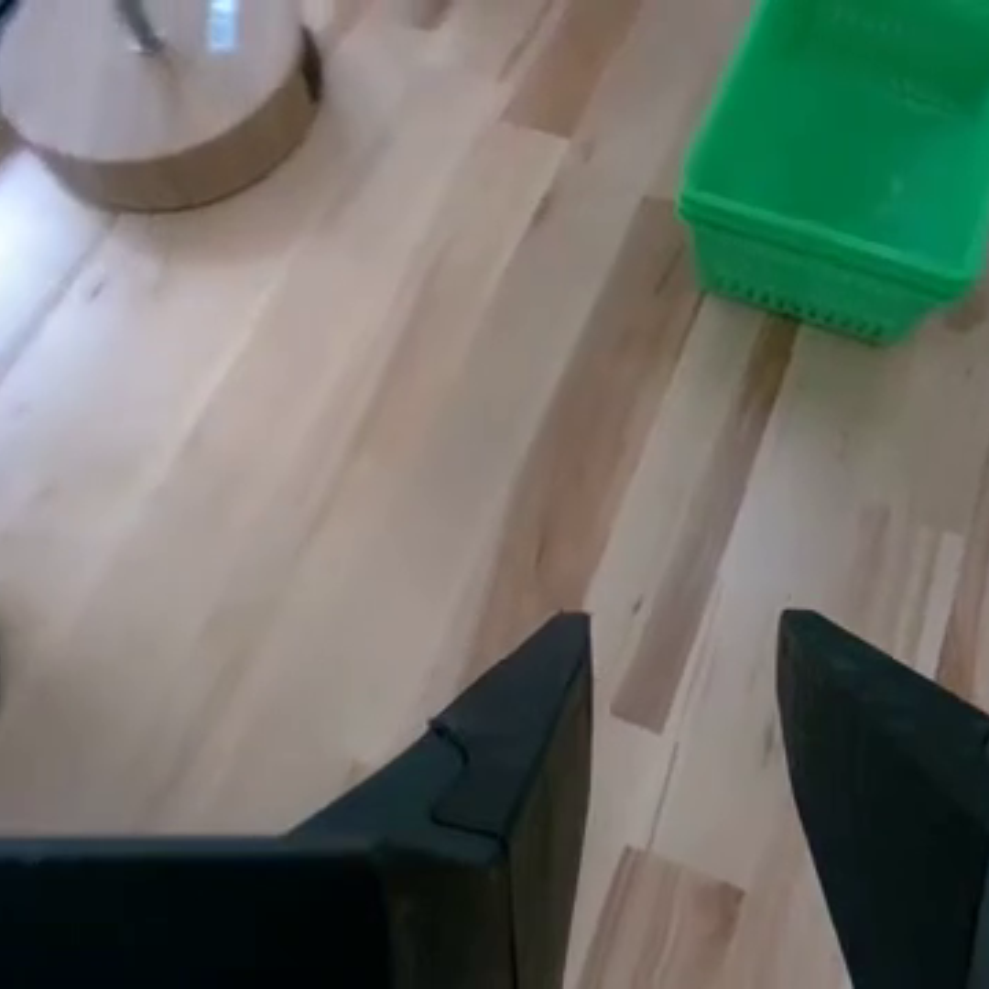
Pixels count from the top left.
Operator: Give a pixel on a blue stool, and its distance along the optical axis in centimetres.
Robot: This photo doesn't show any blue stool.
Operator: Give the pixel coordinates of a green basket.
Robot: column 869, row 138
